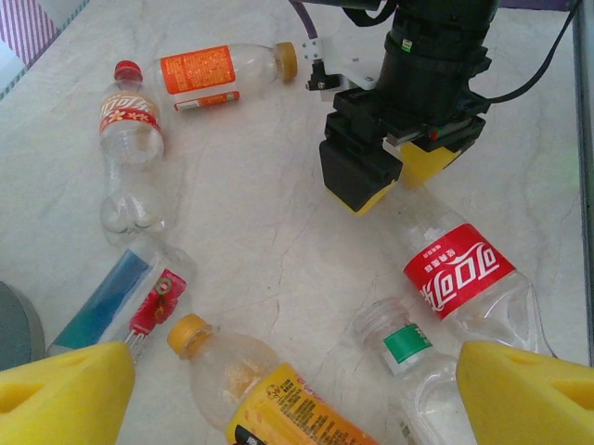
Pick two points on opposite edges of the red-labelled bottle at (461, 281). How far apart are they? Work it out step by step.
Physical span ~ 6.1 cm
Endpoints: (434, 309), (495, 249)
Span in pixels = sqrt((495 - 434)**2 + (309 - 249)**2) = 86 px
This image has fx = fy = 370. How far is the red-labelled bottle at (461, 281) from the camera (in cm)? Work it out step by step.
Depth = focal length * physical span / span in pixels = 370 * 6.1 / 86 = 26.2 cm
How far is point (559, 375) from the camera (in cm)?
7.0
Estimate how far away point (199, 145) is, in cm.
41.4
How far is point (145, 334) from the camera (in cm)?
28.2
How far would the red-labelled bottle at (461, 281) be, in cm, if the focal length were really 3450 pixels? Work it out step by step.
Depth = focal length * physical span / span in pixels = 3450 * 6.1 / 86 = 244.7 cm
